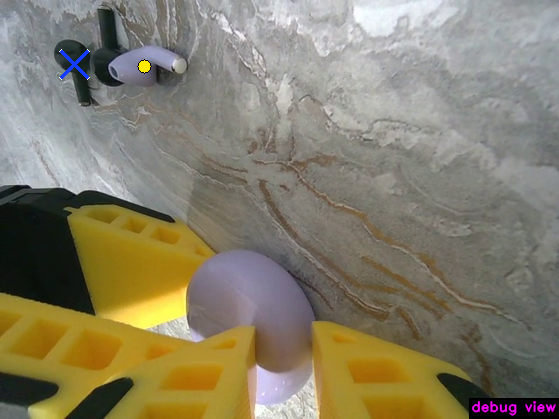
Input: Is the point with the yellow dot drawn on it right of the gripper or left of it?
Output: Left
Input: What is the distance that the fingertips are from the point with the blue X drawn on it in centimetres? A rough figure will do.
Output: 17cm
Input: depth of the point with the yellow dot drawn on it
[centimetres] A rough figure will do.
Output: 13cm
